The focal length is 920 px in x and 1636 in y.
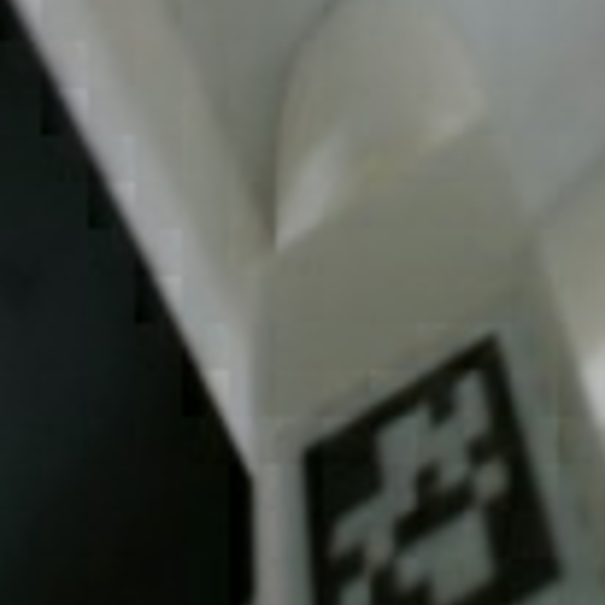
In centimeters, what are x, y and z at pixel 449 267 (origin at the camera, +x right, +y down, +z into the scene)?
(1.5, -0.2, 9.5)

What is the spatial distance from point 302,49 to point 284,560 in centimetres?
6.7

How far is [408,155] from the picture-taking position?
11.5cm

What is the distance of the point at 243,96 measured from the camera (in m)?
0.142

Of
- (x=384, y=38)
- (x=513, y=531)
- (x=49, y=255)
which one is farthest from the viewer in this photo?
(x=49, y=255)

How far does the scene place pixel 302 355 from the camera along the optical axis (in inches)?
3.79

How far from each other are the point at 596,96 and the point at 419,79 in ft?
0.120

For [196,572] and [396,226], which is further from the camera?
[196,572]

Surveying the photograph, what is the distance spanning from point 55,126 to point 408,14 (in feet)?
0.182

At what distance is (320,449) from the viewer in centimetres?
8.8

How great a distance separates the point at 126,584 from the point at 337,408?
92 mm

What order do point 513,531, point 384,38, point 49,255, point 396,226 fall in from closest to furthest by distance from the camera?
point 513,531, point 396,226, point 384,38, point 49,255

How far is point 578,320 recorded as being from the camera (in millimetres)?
131

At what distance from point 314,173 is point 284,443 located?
33 mm

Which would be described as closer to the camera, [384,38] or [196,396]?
[384,38]

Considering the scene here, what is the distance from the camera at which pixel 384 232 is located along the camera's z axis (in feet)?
0.335

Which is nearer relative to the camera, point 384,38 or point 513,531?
point 513,531

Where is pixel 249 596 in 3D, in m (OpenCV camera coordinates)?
(-0.009, 0.030, 0.173)

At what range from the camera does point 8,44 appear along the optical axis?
0.468 ft

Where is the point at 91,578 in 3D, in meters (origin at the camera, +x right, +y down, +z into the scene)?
(-0.037, 0.028, 0.171)

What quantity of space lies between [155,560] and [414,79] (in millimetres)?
77

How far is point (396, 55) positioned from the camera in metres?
0.125

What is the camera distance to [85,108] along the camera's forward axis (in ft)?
0.375
